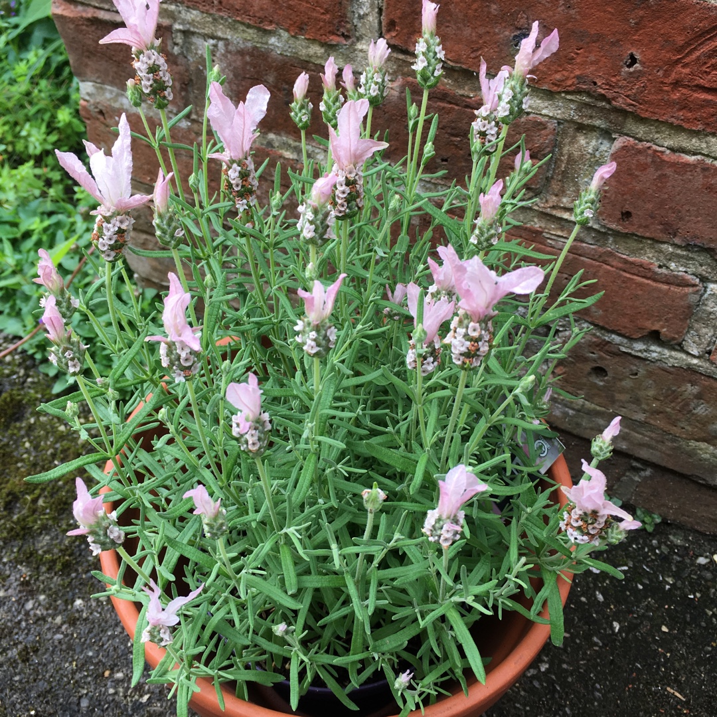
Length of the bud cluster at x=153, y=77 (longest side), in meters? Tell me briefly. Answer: Roughly 0.031 m.
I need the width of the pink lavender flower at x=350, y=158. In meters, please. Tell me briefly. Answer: It's about 0.025 m across.
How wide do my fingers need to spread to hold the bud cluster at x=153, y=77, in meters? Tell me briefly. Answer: Somewhere near 0.017 m.
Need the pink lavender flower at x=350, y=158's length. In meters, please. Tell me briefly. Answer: close to 0.054 m
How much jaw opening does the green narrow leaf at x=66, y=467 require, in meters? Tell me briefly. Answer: About 0.005 m across.
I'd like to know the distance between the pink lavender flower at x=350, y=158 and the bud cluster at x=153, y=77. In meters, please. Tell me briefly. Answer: Just about 0.123 m.
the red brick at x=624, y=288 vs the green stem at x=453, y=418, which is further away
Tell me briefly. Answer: It would be the red brick.
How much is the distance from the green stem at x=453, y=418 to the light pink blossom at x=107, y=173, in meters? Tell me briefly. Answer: Roughly 0.196 m.
